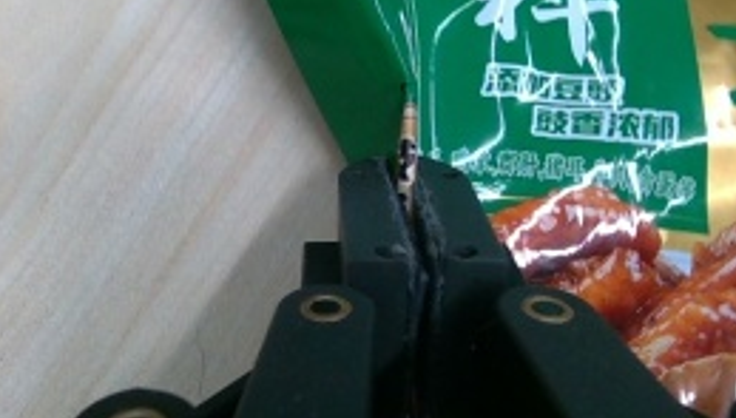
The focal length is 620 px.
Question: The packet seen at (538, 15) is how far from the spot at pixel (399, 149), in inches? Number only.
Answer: 1.7

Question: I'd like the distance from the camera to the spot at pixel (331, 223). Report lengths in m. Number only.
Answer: 0.119

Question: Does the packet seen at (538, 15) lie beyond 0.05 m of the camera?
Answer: yep

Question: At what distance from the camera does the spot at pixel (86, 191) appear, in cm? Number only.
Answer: 11.5

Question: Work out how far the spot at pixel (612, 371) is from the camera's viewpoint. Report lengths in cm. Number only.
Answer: 6.3

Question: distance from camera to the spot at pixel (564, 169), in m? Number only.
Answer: 0.105

